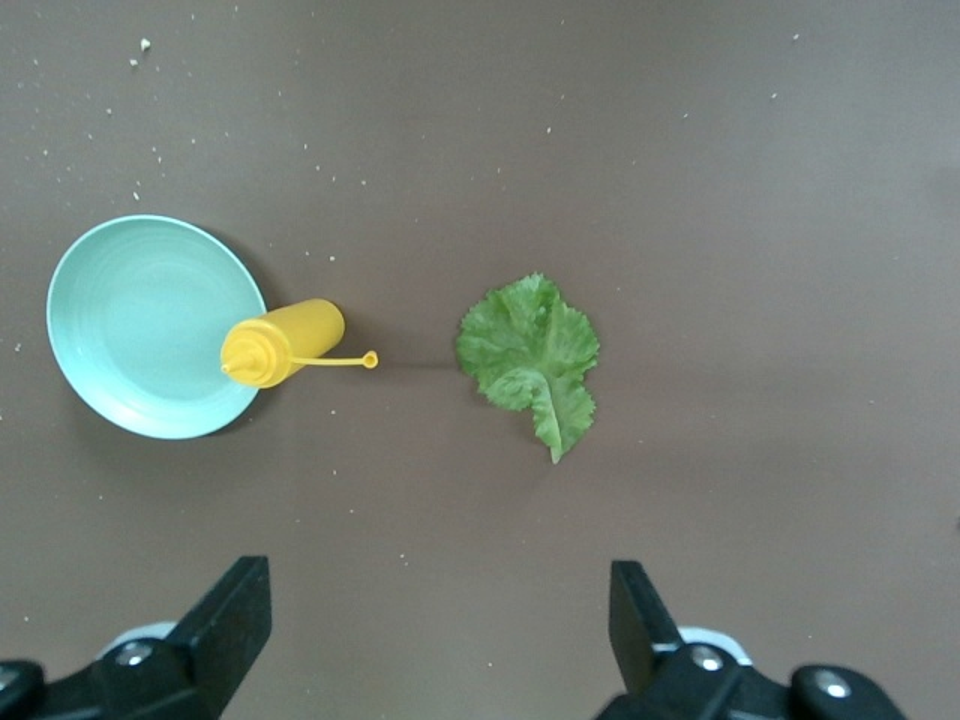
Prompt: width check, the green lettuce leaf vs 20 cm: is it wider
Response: No

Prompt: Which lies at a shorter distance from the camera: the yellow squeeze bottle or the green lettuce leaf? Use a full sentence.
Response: Of the yellow squeeze bottle and the green lettuce leaf, the one in front from the camera's view is the yellow squeeze bottle.

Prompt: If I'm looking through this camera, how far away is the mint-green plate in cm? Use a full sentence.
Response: The range from the camera to the mint-green plate is 51.8 cm.

